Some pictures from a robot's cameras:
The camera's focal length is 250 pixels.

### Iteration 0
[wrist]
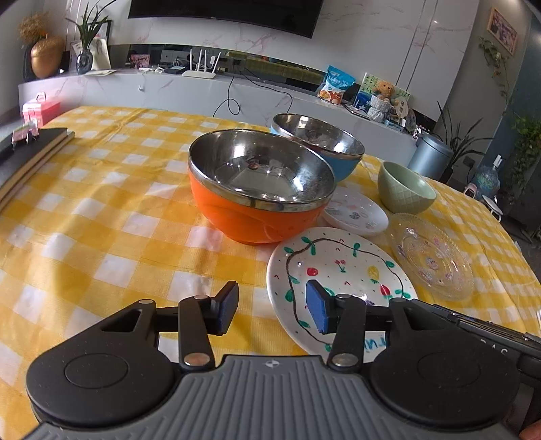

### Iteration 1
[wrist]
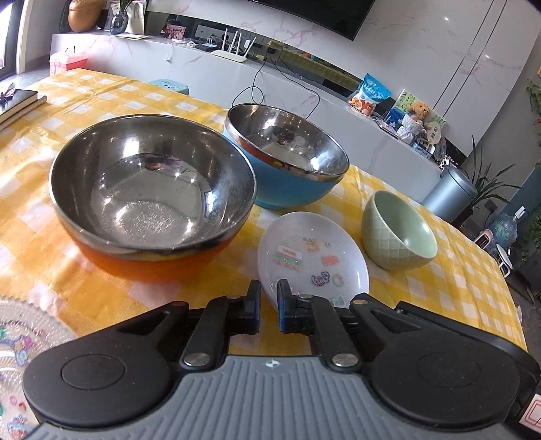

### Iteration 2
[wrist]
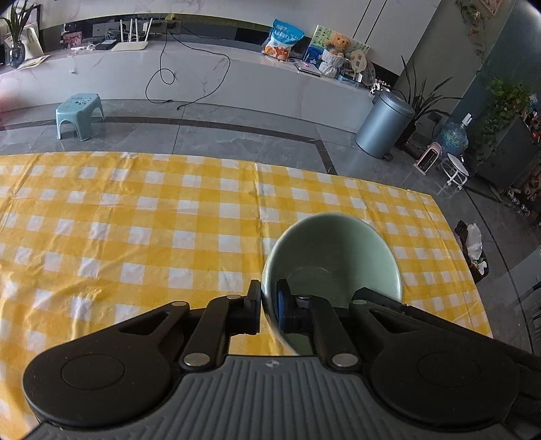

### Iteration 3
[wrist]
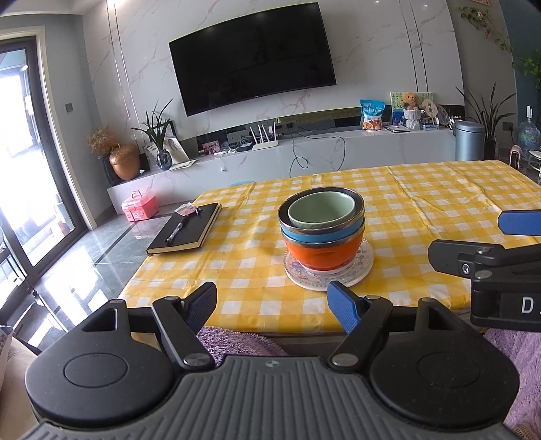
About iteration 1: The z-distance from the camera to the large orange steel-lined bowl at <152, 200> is 150 millimetres.
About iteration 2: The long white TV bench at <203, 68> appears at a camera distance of 1065 millimetres.
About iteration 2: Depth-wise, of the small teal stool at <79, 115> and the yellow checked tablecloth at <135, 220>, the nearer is the yellow checked tablecloth.
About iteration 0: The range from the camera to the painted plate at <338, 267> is 216 millimetres.
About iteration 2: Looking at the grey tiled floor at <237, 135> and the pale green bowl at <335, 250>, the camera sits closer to the pale green bowl.
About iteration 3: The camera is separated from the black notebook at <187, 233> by 558 millimetres.
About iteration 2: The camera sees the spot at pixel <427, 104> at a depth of 1362 millimetres.
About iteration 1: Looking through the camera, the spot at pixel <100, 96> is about 280 millimetres away.
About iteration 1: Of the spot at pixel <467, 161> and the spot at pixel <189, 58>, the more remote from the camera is the spot at pixel <467, 161>.
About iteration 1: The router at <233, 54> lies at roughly 1182 millimetres from the camera.
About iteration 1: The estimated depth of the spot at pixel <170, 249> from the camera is 97 millimetres.
